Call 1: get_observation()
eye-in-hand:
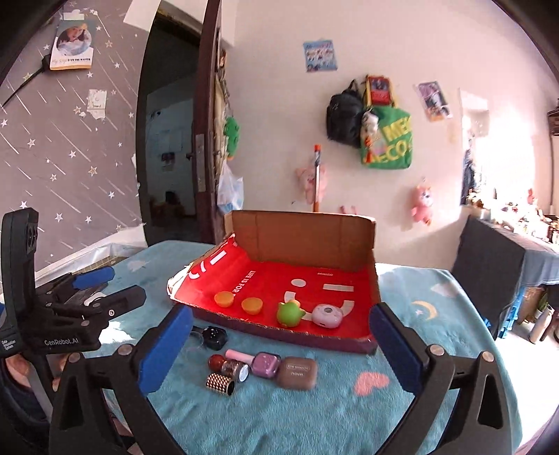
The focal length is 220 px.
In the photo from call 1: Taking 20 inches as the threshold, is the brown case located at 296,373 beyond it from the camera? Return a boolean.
False
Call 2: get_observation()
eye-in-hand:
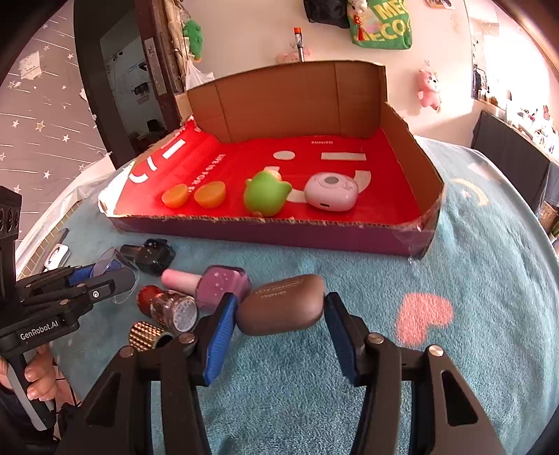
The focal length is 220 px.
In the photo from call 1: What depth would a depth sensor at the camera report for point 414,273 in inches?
18.8
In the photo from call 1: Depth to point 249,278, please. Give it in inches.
19.1
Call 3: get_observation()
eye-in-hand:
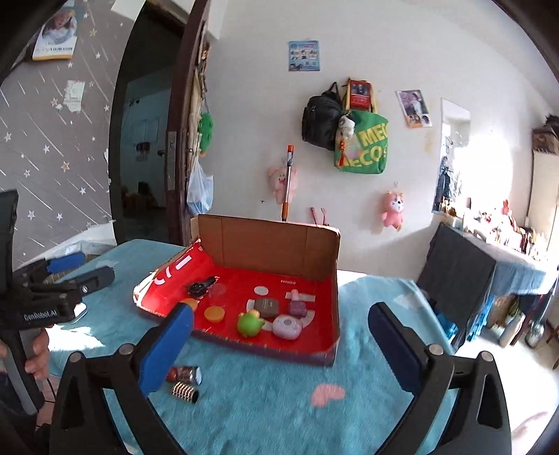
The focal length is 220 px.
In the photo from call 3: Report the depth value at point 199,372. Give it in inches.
9.6
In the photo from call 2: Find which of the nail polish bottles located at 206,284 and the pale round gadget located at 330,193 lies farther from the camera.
pale round gadget
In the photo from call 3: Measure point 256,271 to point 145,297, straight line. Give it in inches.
11.0
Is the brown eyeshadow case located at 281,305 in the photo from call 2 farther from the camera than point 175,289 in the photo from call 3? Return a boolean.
False
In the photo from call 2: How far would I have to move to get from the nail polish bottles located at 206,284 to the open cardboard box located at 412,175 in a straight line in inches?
7.5
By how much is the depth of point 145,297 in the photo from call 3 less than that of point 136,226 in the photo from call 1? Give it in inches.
16.7
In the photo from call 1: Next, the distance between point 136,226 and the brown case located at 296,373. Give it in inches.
33.7
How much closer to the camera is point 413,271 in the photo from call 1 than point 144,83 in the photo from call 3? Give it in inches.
95.0
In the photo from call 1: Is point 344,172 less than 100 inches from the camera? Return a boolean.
True
